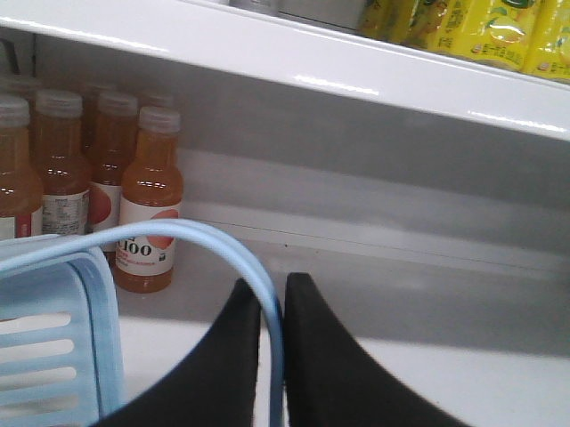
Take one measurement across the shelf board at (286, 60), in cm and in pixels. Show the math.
True size ≈ 3.1 cm
Opposite edges: (282, 83), (295, 23)
Apparent size = sqrt((295 - 282)^2 + (83 - 23)^2) = 61 px
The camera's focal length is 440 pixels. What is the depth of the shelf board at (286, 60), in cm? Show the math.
Distance = focal length * true size / apparent size = 440 * 3.1 / 61 = 22.4 cm
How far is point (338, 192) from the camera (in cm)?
66.3
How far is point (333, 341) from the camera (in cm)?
8.2
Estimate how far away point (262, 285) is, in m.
0.104
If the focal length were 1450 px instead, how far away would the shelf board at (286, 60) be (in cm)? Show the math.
Distance = focal length * true size / apparent size = 1450 * 3.1 / 61 = 73.7 cm
